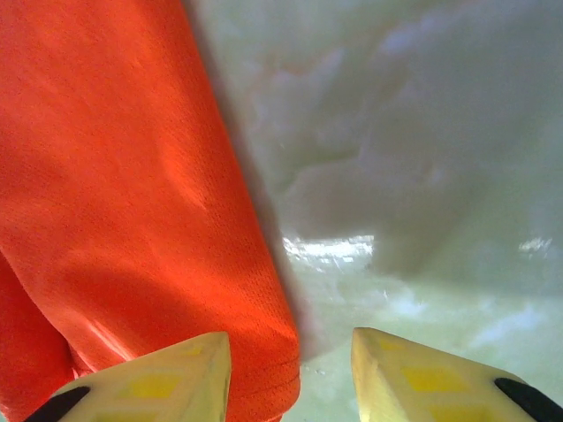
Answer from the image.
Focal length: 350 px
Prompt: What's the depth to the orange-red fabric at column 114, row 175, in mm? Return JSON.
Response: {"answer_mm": 129}

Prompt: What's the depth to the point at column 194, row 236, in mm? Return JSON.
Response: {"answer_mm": 123}

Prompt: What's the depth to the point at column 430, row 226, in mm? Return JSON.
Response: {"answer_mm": 99}

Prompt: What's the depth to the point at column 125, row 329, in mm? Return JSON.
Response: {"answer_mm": 138}

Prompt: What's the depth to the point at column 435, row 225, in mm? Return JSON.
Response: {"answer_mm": 98}

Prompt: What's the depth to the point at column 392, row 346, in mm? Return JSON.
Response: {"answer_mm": 78}

